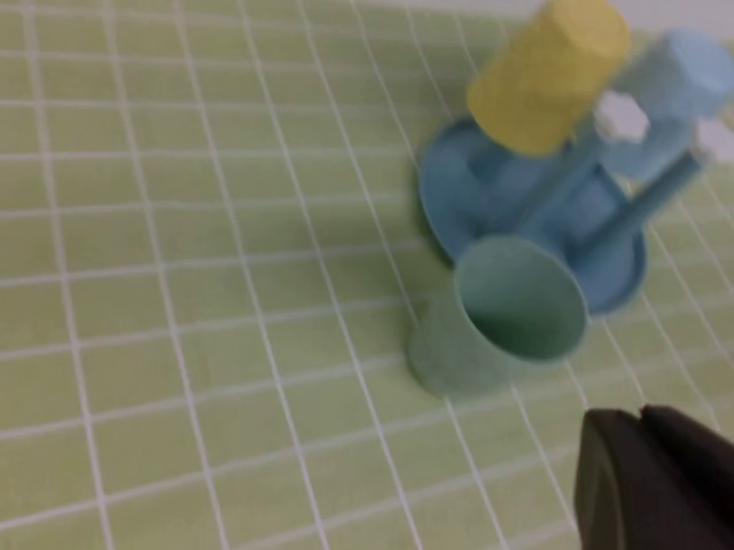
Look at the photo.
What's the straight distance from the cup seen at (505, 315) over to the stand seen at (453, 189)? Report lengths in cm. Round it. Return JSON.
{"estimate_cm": 13}
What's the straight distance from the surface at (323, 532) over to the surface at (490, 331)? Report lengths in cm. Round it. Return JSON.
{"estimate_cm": 15}
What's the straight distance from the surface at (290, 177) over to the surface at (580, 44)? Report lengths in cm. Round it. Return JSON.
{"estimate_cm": 20}
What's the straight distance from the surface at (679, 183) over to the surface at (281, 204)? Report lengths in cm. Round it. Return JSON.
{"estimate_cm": 25}
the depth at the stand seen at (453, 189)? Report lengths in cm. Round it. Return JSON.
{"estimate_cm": 51}
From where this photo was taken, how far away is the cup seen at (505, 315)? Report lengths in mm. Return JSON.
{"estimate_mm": 415}
